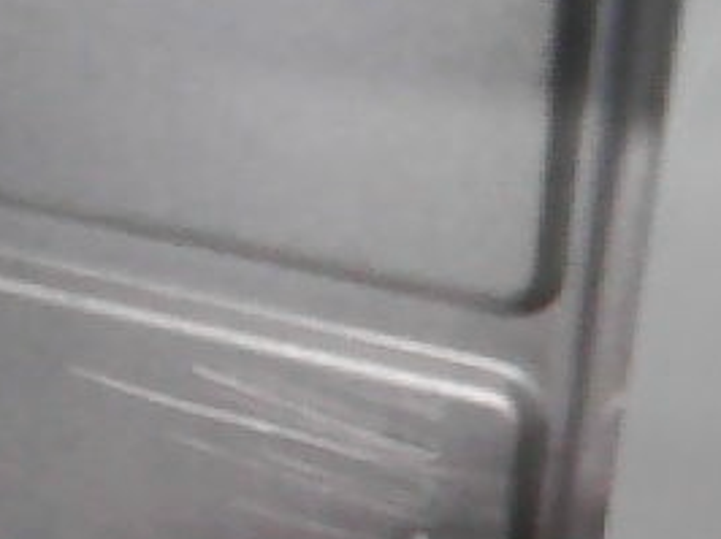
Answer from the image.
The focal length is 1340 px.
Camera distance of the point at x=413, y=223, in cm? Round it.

11

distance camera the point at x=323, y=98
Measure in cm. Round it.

11

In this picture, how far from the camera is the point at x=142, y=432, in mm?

124

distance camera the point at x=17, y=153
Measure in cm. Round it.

12

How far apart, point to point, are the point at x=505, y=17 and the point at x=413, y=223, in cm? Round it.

2

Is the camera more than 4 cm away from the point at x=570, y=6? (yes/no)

Yes.

